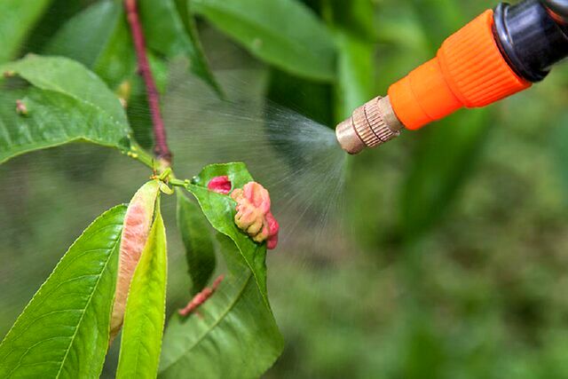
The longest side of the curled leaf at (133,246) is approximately 6 cm.
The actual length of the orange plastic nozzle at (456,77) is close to 4 cm.
